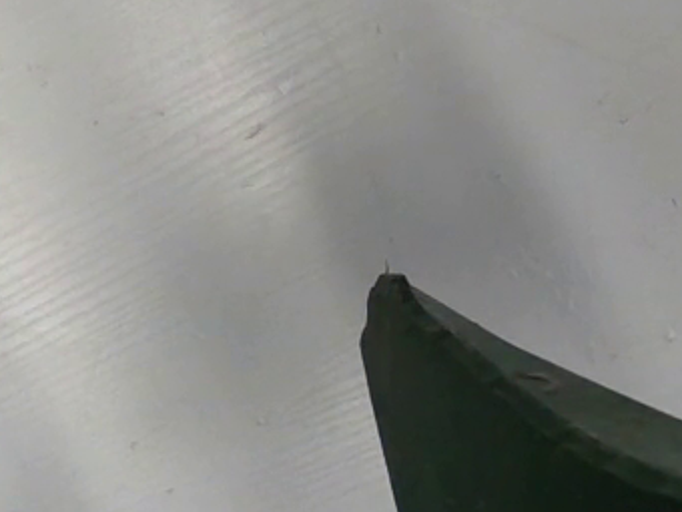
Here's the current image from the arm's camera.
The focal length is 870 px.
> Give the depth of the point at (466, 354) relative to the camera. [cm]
About 11 centimeters
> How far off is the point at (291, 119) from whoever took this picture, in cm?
About 30 centimeters
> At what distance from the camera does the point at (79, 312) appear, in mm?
About 309 millimeters
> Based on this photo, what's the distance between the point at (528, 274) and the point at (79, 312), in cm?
About 16 centimeters
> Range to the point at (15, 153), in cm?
About 30 centimeters
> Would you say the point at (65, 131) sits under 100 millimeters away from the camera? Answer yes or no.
No
